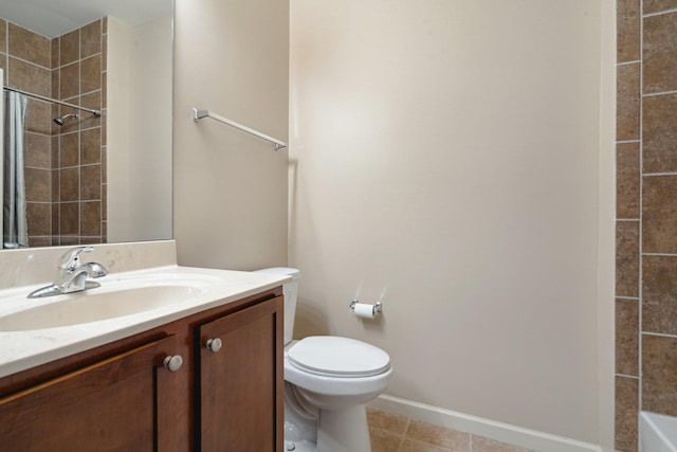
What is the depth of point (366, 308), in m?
1.682
